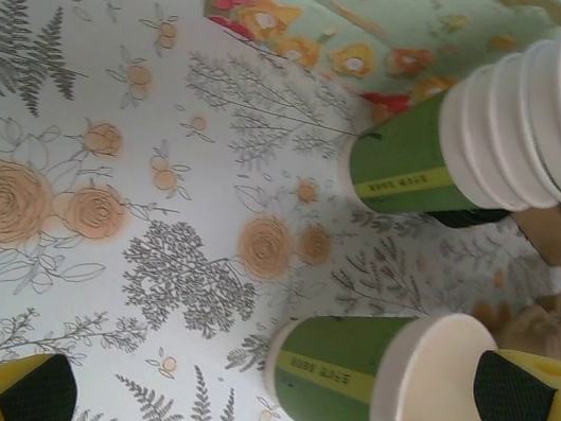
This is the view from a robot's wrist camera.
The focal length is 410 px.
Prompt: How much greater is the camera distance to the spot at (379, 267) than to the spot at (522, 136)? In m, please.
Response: roughly 0.137 m

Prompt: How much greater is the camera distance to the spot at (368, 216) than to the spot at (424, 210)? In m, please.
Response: roughly 0.046 m

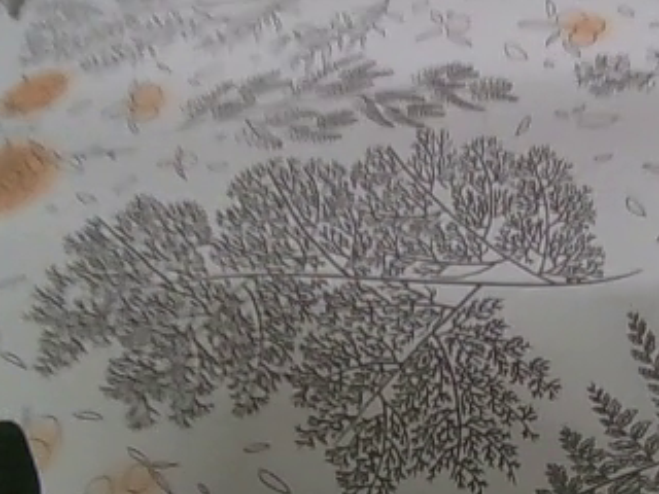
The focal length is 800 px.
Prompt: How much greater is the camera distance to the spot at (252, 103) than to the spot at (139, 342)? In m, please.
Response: roughly 0.042 m

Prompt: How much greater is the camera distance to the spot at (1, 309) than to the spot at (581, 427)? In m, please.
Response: roughly 0.061 m

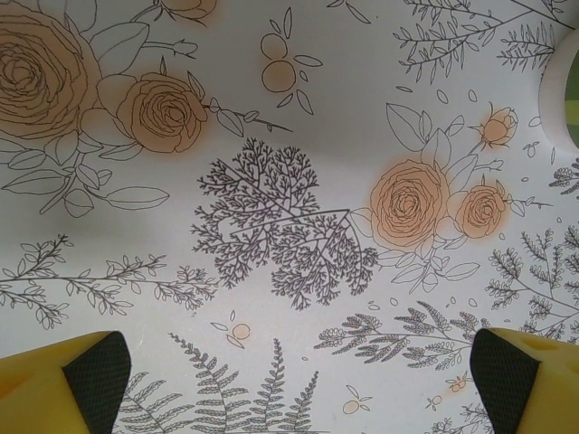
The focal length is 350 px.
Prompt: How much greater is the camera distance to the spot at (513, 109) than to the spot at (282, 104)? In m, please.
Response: roughly 0.030 m

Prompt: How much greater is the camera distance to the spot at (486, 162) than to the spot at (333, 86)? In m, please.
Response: roughly 0.028 m

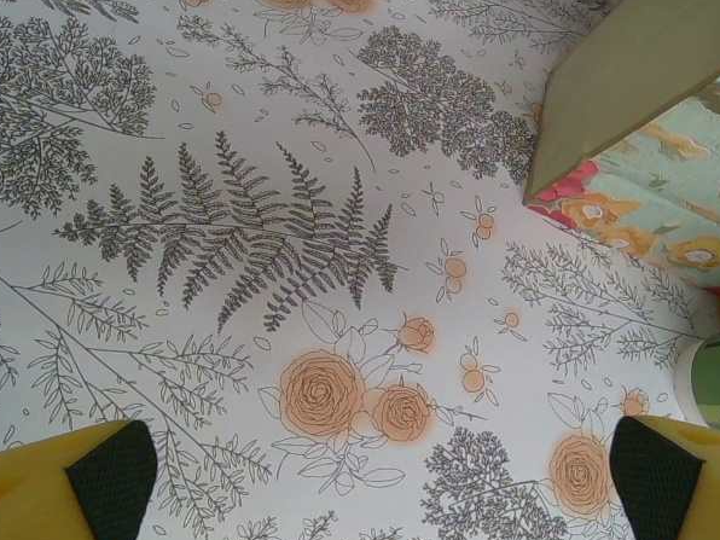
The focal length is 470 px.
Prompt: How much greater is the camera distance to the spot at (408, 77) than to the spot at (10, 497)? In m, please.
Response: roughly 0.220 m

